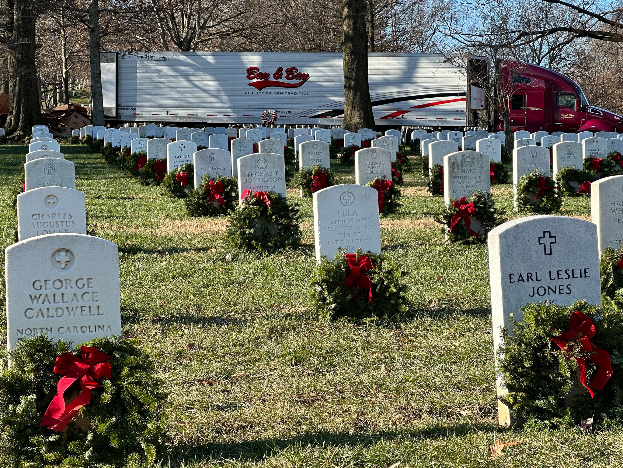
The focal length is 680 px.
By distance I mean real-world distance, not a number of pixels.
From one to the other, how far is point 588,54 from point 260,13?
21.5 metres

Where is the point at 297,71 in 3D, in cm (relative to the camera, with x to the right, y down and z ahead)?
(-68, -761, 3212)

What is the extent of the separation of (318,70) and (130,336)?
92.4 feet

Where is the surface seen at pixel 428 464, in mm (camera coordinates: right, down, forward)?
(570, 1119, 3328)

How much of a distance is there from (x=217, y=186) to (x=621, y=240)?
638 centimetres

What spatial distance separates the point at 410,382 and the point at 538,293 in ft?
3.48

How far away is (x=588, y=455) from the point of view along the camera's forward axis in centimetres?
335

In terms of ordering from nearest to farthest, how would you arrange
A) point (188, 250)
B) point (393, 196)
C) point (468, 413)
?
point (468, 413) → point (188, 250) → point (393, 196)

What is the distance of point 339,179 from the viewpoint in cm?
1644

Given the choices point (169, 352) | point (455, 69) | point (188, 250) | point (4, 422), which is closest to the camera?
point (4, 422)

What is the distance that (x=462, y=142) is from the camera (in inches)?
709

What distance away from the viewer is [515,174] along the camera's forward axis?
11.7 metres

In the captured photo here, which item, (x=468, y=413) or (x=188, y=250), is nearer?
(x=468, y=413)

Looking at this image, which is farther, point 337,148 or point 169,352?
point 337,148

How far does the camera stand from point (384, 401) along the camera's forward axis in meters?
4.16

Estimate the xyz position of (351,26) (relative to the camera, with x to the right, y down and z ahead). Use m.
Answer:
(1.35, -7.01, 23.19)

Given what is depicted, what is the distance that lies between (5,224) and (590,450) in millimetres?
8727

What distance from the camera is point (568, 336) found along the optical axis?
3664mm

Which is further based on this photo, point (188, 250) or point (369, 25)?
point (369, 25)

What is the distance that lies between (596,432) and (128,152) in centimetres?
1624

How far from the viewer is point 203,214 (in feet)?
36.2

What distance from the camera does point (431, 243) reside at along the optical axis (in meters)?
8.77

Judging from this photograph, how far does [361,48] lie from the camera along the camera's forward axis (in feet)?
77.7
